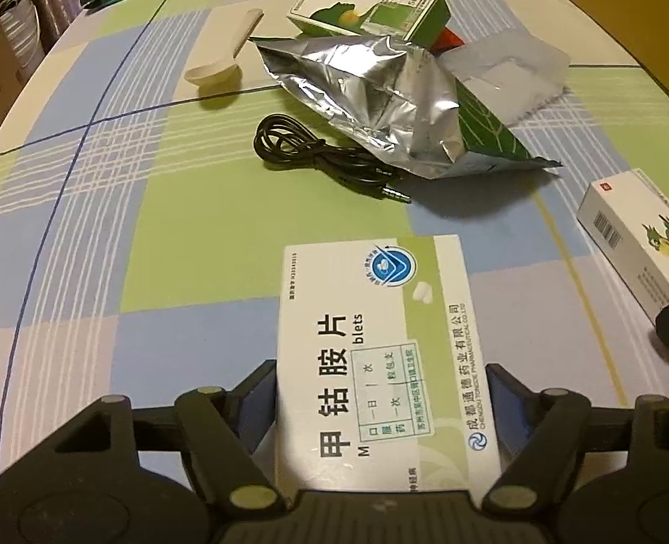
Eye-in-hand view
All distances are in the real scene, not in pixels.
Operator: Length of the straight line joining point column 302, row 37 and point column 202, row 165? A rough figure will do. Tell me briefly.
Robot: roughly 6 in
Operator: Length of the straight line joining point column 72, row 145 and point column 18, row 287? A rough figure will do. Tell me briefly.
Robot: roughly 5 in
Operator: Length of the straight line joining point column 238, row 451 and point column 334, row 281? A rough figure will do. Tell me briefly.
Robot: roughly 4 in
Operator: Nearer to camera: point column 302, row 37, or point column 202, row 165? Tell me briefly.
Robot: Should be point column 202, row 165.
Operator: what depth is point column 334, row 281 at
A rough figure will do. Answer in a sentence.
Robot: That's 6 in.
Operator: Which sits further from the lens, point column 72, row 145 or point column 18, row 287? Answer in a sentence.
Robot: Point column 72, row 145 is deeper.
